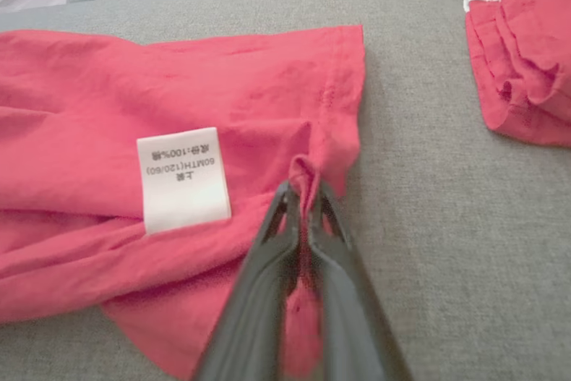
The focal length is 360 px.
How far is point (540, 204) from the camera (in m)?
0.143
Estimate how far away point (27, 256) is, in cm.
11.4
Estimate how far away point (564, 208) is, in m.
0.141
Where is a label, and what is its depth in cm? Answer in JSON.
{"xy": [184, 180], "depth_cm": 11.5}
